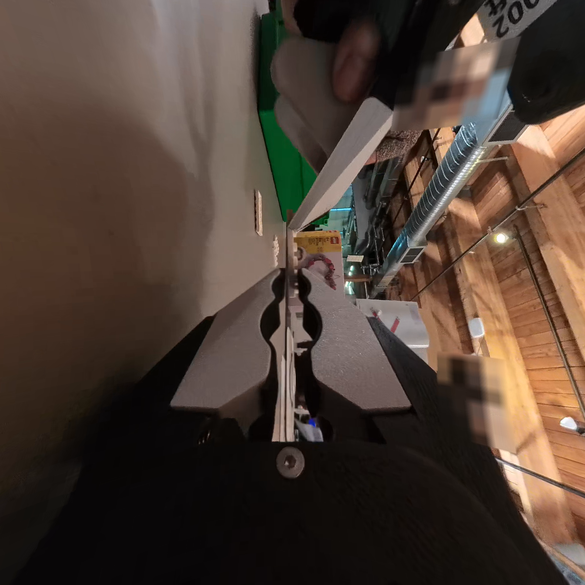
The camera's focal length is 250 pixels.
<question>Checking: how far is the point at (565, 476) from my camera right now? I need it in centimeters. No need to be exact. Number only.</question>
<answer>261</answer>
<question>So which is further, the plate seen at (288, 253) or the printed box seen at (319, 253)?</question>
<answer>printed box</answer>
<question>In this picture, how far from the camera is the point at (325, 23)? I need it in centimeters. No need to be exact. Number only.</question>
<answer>10</answer>
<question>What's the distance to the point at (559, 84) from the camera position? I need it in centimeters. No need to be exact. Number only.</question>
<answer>13</answer>
